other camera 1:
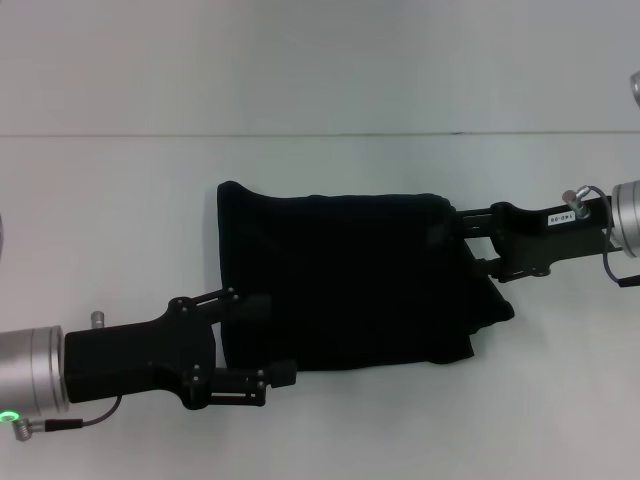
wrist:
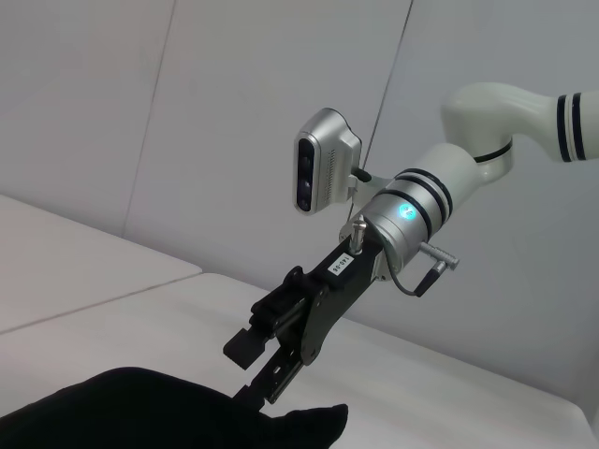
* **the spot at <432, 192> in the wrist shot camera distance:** 46.7 cm.
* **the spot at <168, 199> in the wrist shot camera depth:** 92.8 cm.
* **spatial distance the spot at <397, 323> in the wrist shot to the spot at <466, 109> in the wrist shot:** 40.8 cm.
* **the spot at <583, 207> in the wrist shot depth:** 75.3 cm.
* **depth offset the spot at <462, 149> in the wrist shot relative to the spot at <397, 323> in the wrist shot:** -30.9 cm.
